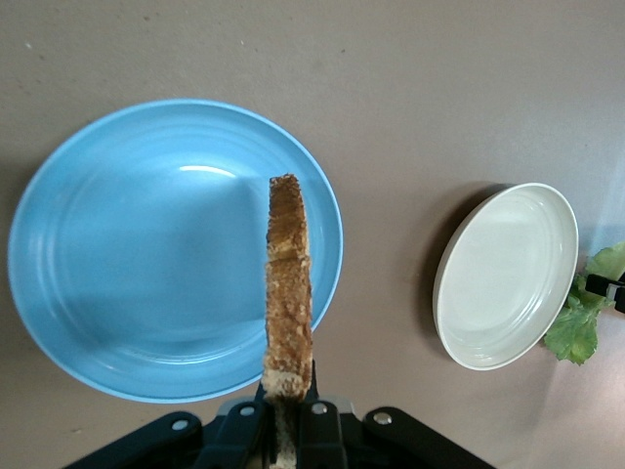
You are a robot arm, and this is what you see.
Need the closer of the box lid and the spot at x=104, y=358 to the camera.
Not in view.

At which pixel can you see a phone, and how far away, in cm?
Not in frame.

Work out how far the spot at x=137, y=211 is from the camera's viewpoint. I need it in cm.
Roughly 23.2 centimeters.

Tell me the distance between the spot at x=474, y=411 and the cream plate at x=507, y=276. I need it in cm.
Roughly 17.6 centimeters.

